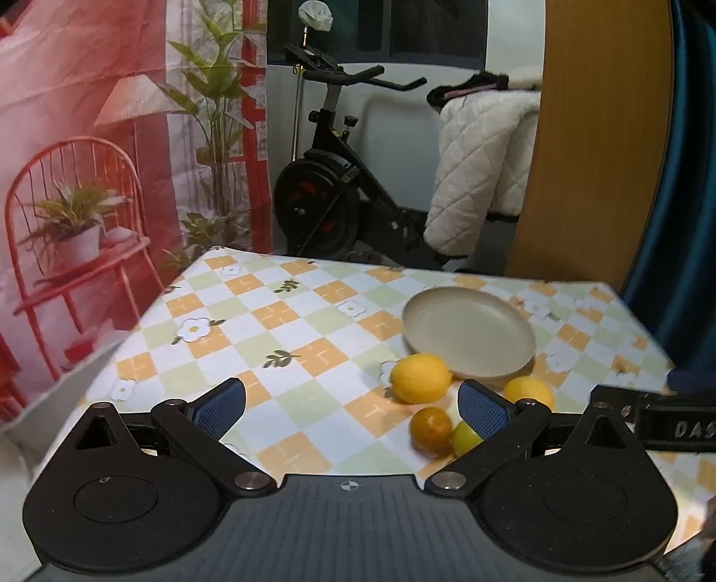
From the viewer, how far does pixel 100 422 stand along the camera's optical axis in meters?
0.074

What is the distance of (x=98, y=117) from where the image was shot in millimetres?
556

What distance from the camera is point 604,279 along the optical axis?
0.629 metres

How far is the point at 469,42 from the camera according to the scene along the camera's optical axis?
104.5cm

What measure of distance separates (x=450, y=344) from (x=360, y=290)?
0.183 metres

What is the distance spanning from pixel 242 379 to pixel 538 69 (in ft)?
3.616

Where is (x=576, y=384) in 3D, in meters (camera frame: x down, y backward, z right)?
(0.113, -0.374, 0.314)

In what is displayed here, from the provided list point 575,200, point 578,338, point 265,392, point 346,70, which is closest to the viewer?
point 265,392

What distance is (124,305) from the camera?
0.834 meters

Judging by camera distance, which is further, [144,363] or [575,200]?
[575,200]

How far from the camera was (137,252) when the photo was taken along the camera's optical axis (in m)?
0.824

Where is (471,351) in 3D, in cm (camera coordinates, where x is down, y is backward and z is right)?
(6.5, -43.0, 16.6)

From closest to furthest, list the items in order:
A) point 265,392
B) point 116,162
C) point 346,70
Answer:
point 265,392, point 116,162, point 346,70

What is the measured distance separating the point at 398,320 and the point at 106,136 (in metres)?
0.827

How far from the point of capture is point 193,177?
89.4cm

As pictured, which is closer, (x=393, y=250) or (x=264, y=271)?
(x=264, y=271)

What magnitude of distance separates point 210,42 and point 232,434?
1.034 meters

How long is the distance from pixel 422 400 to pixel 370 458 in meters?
0.083

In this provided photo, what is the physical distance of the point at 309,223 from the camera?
1448 mm

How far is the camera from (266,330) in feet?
1.509

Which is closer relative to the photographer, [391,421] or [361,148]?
[391,421]

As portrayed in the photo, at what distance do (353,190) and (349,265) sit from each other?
75.7cm

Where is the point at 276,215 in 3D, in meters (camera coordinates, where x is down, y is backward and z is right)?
(-0.426, -1.564, -0.354)
